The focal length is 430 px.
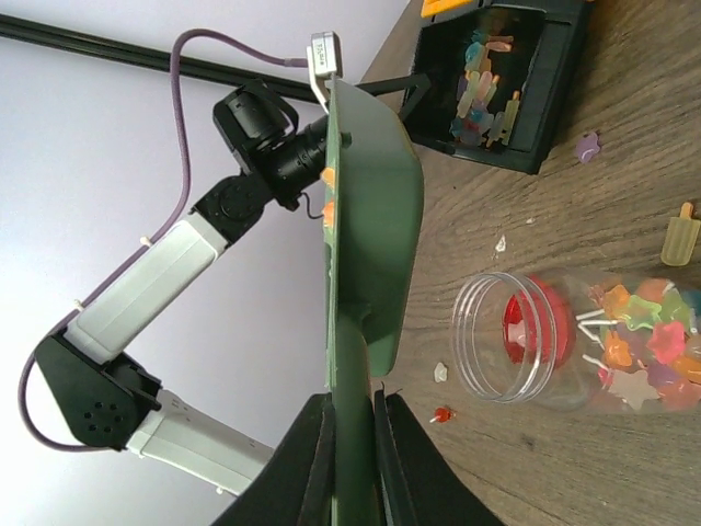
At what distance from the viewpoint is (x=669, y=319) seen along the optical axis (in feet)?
0.719

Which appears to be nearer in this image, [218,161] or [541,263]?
[541,263]

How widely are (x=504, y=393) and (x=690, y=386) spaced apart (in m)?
0.099

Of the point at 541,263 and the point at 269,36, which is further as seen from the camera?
the point at 269,36

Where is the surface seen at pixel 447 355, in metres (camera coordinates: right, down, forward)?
(0.109, 0.102, 0.471)

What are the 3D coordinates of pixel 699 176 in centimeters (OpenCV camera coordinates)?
(19.8, -4.9, 23.9)

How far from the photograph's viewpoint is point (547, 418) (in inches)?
12.90

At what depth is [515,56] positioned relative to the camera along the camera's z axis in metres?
0.391

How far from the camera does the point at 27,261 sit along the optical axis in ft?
2.447

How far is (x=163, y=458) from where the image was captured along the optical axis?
45.8 cm

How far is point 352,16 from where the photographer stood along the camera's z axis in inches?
29.78

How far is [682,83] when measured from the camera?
253 mm

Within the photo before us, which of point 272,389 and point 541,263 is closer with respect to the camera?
point 541,263

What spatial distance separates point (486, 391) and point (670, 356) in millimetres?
99

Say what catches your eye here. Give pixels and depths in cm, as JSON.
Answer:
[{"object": "green scoop", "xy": [372, 219], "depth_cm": 10.8}]

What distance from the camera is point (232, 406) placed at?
81.6 centimetres

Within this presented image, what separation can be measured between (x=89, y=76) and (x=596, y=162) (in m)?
0.919

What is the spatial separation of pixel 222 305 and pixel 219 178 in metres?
0.263
